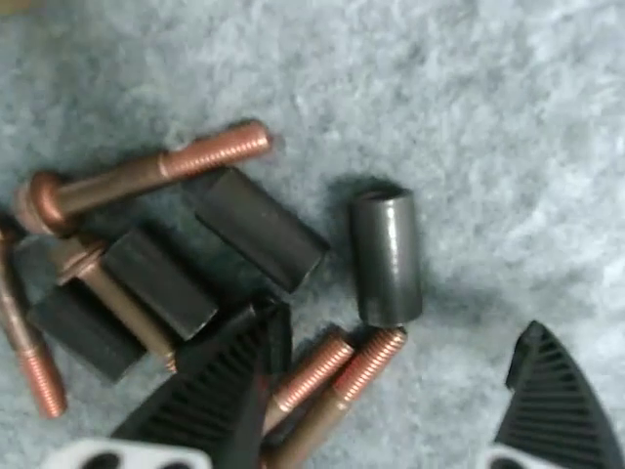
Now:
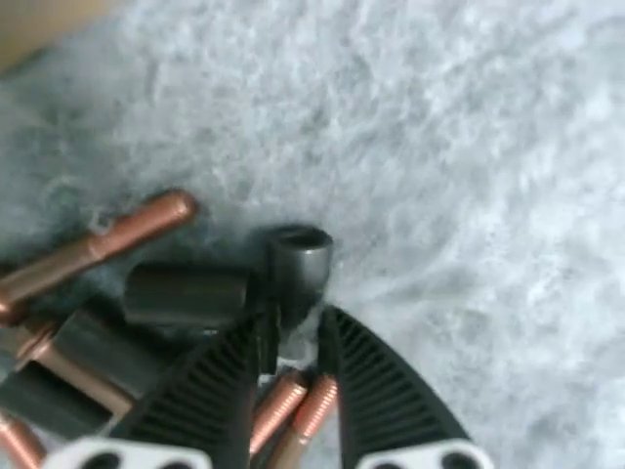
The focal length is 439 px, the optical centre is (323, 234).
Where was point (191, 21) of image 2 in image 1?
out of view
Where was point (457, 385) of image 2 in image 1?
hidden
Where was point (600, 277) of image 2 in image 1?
out of view
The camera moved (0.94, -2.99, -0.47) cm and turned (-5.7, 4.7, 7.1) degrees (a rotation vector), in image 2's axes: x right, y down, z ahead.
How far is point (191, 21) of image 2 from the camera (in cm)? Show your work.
Same point in image 1: out of view, so can't triangulate
Depth by eye ≈ 10.9 cm
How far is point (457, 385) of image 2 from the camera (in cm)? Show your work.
Same point in image 1: hidden, so can't triangulate
Depth by eye ≈ 14.6 cm
